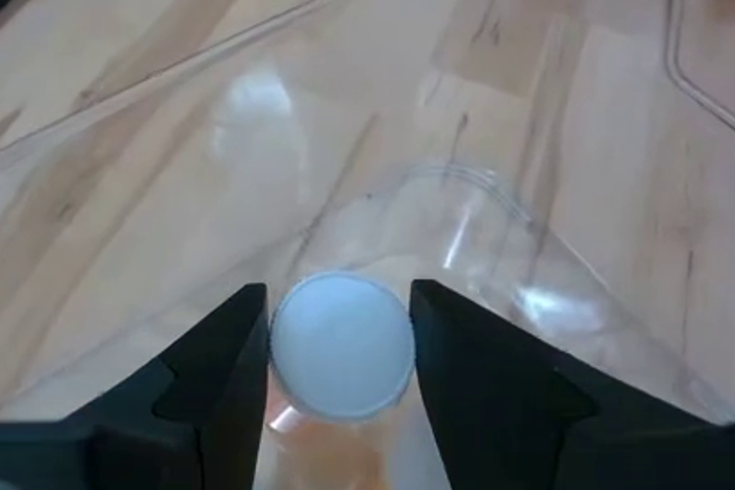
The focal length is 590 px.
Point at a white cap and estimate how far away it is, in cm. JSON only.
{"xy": [343, 328], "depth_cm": 10.6}
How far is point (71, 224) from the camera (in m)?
0.205
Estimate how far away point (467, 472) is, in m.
0.080
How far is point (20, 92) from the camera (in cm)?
23.8
